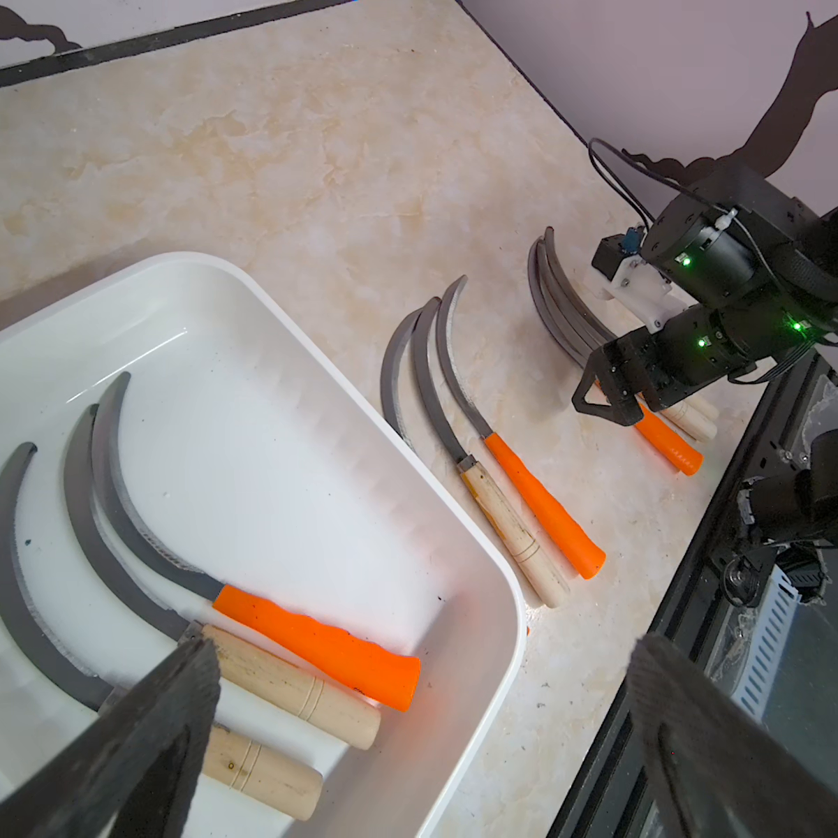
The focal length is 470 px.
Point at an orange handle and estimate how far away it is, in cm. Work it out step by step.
Position in the image: (355, 661)
Edge pixels: (215, 609), (416, 687)
Span in the image = √((416 - 215)² + (687 - 609)²) = 216 px
Actual span ≈ 14.3 cm
Distance from the camera = focal length · actual span / span in the image = 470 · 14.3 / 216 = 31.1 cm
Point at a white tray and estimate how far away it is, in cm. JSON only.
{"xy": [253, 438], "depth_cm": 35.9}
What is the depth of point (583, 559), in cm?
40.6
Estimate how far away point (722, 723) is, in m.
0.070
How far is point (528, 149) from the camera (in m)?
0.618
